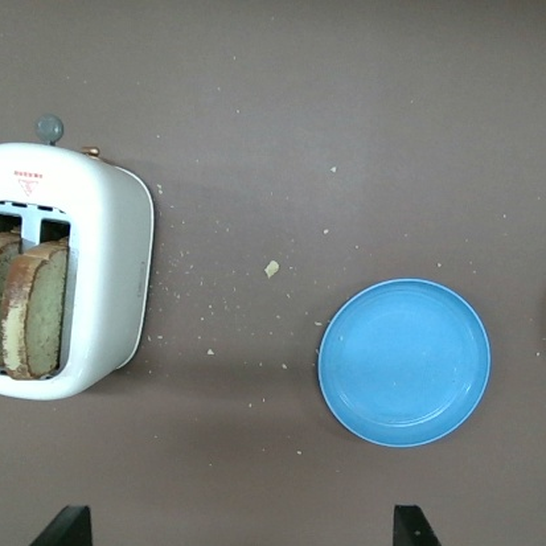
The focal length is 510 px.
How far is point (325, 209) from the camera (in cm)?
58.7
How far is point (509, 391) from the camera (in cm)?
62.0
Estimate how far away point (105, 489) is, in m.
0.640
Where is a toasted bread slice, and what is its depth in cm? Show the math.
Pixel: (32, 298)
Opposite edges: (27, 378), (37, 246)
Size in pixels = √((37 - 27)² + (378 - 246)²) = 132 px
Real size ≈ 10.3 cm
Depth = focal length × real size / size in pixels = 510 × 10.3 / 132 = 39.8 cm
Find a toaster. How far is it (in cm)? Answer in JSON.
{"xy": [48, 191], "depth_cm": 42.5}
